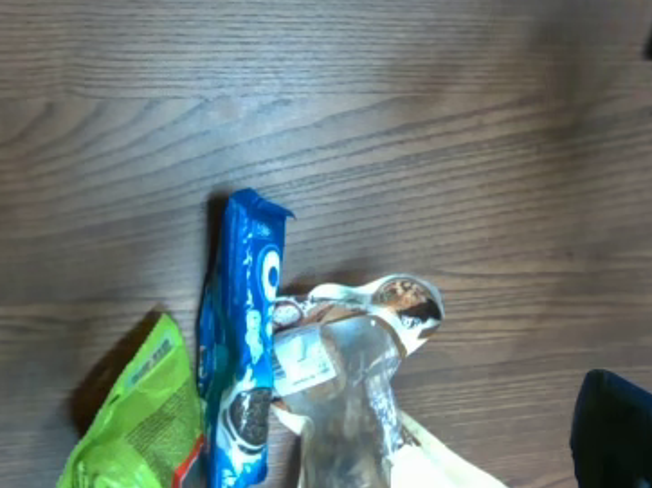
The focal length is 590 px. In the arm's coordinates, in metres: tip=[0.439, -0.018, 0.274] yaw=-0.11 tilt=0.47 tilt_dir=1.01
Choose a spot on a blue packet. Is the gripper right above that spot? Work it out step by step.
Blue packet: at (235, 326)
Where the gripper would land: (160, 231)
Error right in the picture ≈ 0.040 m
Error up in the picture ≈ -0.051 m
Picture right, in the arm's axes = (cos(yaw), sin(yaw)) = (cos(-0.11), sin(-0.11)) = (0.994, -0.110)
Picture up, in the arm's axes = (-sin(yaw), cos(yaw)) = (0.110, 0.994)
Move = error right × picture right + error up × picture up = 0.040 × (0.994, -0.110) + (-0.051) × (0.110, 0.994) = (0.034, -0.055) m
Goal = tip + move = (0.439, -0.018) + (0.034, -0.055) = (0.473, -0.073) m
Distance to move = √(0.034² + (-0.055)²) = 0.065 m
Lined up (within 0.02 m)? 0.065 ≥ 0.02, so no
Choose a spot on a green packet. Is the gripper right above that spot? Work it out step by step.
Green packet: at (135, 469)
Where the gripper would land: (160, 231)
Error right in the picture ≈ -0.016 m
Error up in the picture ≈ -0.117 m
Picture right, in the arm's axes = (cos(yaw), sin(yaw)) = (cos(-0.11), sin(-0.11)) = (0.994, -0.110)
Picture up, in the arm's axes = (-sin(yaw), cos(yaw)) = (0.110, 0.994)
Move = error right × picture right + error up × picture up = -0.016 × (0.994, -0.110) + (-0.117) × (0.110, 0.994) = (-0.029, -0.115) m
Goal = tip + move = (0.439, -0.018) + (-0.029, -0.115) = (0.410, -0.133) m
Distance to move = √((-0.029)² + (-0.115)²) = 0.119 m
Lined up (within 0.02 m)? 0.119 ≥ 0.02, so no
